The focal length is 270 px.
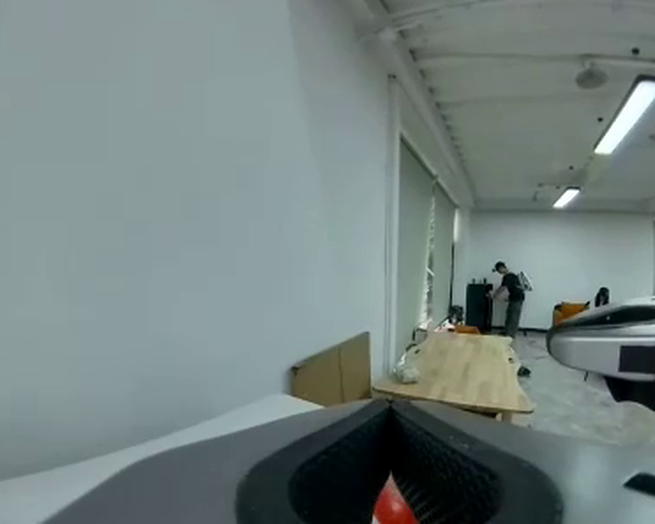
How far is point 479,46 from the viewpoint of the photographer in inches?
53.57

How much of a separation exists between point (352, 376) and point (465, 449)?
4.300 ft

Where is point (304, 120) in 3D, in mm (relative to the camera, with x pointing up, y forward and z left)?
(540, 976, 101)

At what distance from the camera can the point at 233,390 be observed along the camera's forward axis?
74.2cm

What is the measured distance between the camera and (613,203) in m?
3.090

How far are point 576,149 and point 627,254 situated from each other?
9.433 ft

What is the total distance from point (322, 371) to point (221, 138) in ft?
2.964

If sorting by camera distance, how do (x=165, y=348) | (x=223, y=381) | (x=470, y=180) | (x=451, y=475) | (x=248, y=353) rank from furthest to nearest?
(x=470, y=180)
(x=248, y=353)
(x=223, y=381)
(x=165, y=348)
(x=451, y=475)

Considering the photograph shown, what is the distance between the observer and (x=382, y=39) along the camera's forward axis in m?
1.289

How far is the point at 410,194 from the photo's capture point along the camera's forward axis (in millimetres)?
2558

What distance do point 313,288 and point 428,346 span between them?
4.281 ft

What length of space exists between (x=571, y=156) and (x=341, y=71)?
315.8 cm

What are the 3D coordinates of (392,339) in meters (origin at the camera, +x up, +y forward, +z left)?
(-0.512, 1.660, -0.418)

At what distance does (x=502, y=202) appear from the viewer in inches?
167.49

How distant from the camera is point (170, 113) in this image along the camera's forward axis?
58.5 centimetres

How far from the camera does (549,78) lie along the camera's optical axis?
4.559ft

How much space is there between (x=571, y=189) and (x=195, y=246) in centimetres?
430.9

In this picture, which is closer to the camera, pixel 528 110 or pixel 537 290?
pixel 528 110

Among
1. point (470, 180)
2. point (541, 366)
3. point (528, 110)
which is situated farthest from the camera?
point (470, 180)

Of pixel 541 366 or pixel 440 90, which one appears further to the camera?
pixel 541 366

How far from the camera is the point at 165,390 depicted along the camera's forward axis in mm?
581

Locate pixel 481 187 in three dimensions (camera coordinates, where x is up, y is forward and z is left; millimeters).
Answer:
(1352, 4110, -2651)

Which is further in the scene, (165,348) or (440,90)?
(440,90)
